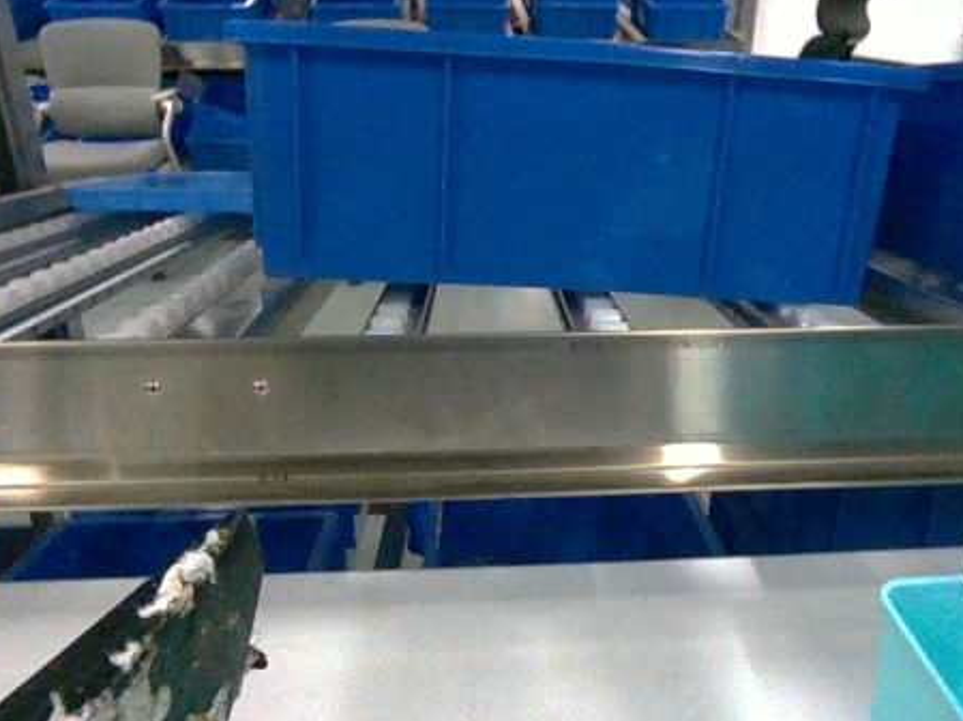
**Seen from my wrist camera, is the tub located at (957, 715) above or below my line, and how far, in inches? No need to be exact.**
down: 9

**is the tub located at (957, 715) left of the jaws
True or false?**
False.

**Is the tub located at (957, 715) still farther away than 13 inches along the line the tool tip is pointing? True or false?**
False.

